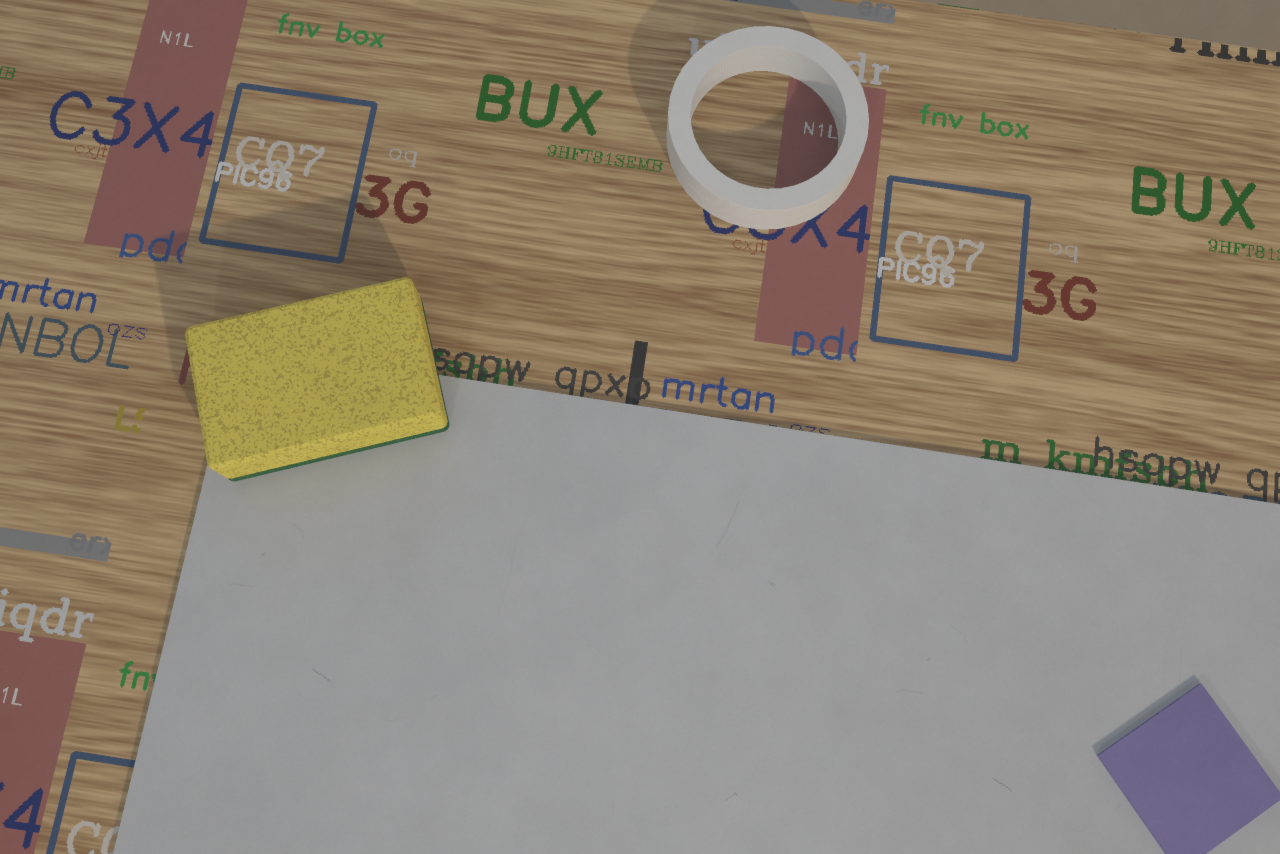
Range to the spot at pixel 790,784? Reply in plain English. It's 0.547 meters away.
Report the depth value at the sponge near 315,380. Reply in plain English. The sponge near 315,380 sits about 0.555 meters away.
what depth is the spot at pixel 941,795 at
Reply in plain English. I'd say 0.547 meters.
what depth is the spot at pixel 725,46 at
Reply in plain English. About 0.607 meters from the camera.
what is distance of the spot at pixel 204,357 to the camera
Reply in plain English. About 0.557 meters.
